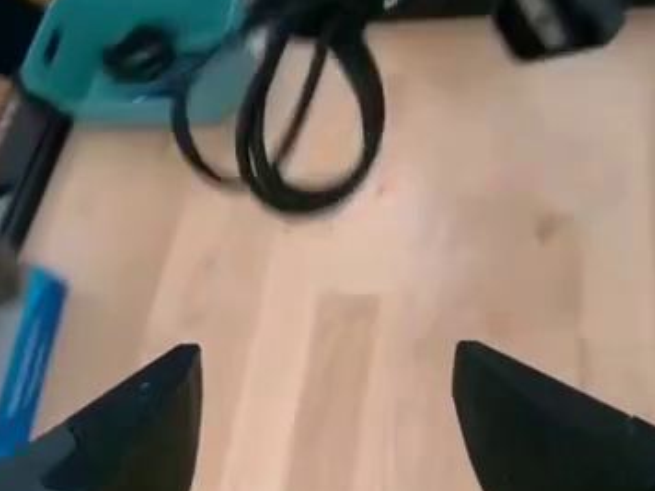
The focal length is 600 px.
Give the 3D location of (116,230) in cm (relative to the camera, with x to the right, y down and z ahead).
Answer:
(-19.4, -1.3, 53.5)

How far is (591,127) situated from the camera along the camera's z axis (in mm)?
482

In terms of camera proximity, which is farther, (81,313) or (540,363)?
(81,313)

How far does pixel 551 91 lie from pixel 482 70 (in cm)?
6.0

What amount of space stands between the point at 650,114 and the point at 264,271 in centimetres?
32.3

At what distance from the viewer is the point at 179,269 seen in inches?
19.79

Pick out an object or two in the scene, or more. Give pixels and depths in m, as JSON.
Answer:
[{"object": "teal bin", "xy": [133, 39], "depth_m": 0.605}]

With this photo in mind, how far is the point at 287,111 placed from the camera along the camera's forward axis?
554 millimetres

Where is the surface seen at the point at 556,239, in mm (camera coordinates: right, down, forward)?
(166, -4, 446)

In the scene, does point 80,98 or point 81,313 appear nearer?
point 81,313

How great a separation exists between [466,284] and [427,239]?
0.05 metres

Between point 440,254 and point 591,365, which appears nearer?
point 591,365

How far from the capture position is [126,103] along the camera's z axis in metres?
0.54

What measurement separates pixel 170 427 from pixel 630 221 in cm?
43.7

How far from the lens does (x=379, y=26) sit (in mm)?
578

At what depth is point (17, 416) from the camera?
17.46 inches

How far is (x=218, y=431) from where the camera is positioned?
0.43 m

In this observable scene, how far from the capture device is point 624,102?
19.11 inches
